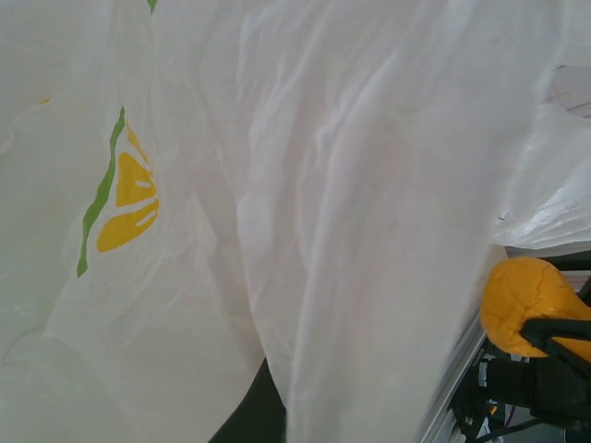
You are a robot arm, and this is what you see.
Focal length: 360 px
range to the point at (223, 309) (centimetres) ... 28.4
the point at (574, 104) camera depth (centimetres) ... 60.1
less depth (the point at (472, 346) vs the point at (84, 290)) ... point at (84, 290)
direct distance the point at (472, 346)–the point at (223, 309) (centimetres) ... 45.1
the point at (98, 214) depth (from camera) (centimetres) ... 24.5
